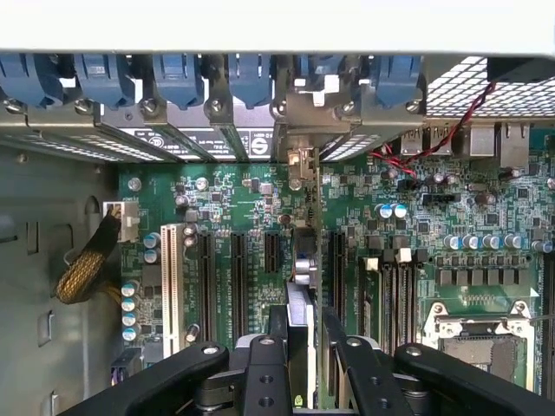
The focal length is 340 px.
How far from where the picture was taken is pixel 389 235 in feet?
0.72

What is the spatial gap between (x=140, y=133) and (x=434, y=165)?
6.93 inches

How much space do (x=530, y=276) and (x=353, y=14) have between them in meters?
0.23

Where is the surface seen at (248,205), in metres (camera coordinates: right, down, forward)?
(-0.018, -0.004, 0.215)

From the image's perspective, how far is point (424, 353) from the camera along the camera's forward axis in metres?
0.10

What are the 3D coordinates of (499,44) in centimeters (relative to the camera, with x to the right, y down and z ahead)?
(4.3, -3.2, 6.5)

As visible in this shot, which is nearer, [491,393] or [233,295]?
[491,393]

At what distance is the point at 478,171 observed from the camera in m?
0.22

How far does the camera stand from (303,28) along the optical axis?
0.06 metres

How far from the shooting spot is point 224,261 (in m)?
0.22

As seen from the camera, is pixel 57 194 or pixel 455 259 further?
pixel 455 259

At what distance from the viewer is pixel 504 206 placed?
0.22m

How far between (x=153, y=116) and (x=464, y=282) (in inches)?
8.06

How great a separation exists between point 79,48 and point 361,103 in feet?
0.25

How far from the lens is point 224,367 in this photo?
9.8 cm

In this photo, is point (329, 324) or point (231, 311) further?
point (231, 311)

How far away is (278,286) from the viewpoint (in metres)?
0.22

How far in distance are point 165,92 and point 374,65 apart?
0.06 metres

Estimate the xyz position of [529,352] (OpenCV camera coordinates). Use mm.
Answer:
(167, 93, 224)

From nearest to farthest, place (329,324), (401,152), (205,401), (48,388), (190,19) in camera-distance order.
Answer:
(190,19) → (205,401) → (329,324) → (48,388) → (401,152)

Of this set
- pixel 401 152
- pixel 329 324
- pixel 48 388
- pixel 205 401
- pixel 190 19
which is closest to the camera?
pixel 190 19

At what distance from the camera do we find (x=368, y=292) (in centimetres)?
21.8
